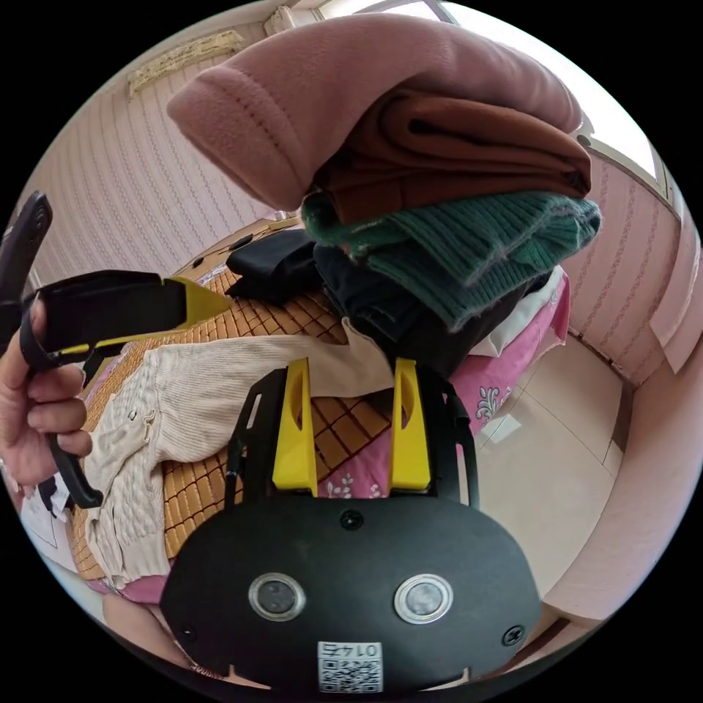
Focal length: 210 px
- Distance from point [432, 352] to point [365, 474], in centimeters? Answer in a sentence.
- The real-world distance between point [365, 474] and point [432, 352] is approximately 14.2 cm.
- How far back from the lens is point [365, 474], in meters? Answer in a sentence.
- Looking through the camera, point [365, 474] is about 0.198 m away.
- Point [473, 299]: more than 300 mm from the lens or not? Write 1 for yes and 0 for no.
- 0
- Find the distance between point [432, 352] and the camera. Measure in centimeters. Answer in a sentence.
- Point [432, 352] lies at roughly 18.7 cm from the camera.
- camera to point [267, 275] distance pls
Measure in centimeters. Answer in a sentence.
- Relative to the camera, point [267, 275] sits at a depth of 38.9 cm.
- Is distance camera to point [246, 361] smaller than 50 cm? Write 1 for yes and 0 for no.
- 1
